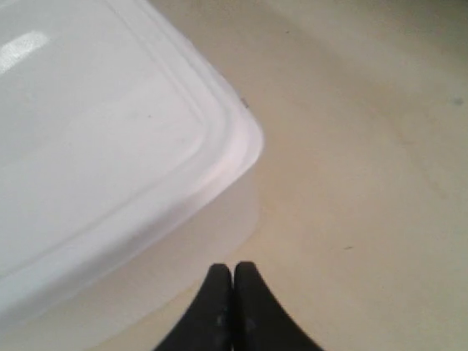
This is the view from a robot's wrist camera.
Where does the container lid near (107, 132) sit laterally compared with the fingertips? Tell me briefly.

6.9 centimetres to the left, roughly.

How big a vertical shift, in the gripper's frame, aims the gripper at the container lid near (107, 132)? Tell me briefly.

You need 1.7 centimetres up.

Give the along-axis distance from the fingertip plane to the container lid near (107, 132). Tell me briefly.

12.8 centimetres ahead.

